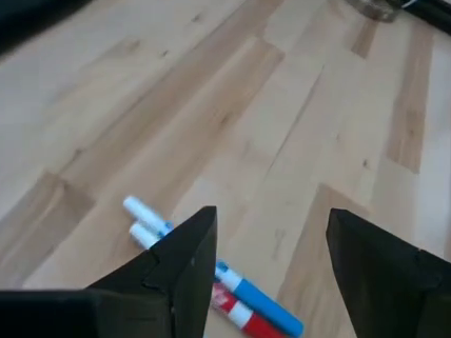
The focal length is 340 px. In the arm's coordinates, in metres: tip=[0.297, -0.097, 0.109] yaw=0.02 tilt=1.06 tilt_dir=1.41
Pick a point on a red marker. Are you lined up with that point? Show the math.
Red marker: pixel (266, 333)
Where the gripper would land if it went straight down: (200, 321)
Error right in the picture ≈ 0.037 m
Error up in the picture ≈ -0.005 m
Picture right, in the arm's axes = (cos(yaw), sin(yaw)) = (cos(0.02), sin(0.02)) = (1.000, 0.020)
Picture up, in the arm's axes = (-sin(yaw), cos(yaw)) = (-0.020, 1.000)
Move = error right × picture right + error up × picture up = 0.037 × (1.000, 0.020) + (-0.005) × (-0.020, 1.000) = (0.037, -0.004) m
New position = tip + move = (0.297, -0.097) + (0.037, -0.004) = (0.334, -0.101) m
Length of the move = √(0.037² + (-0.004)²) = 0.037 m
Lined up (within 0.02 m)? 0.037 ≥ 0.02, so no
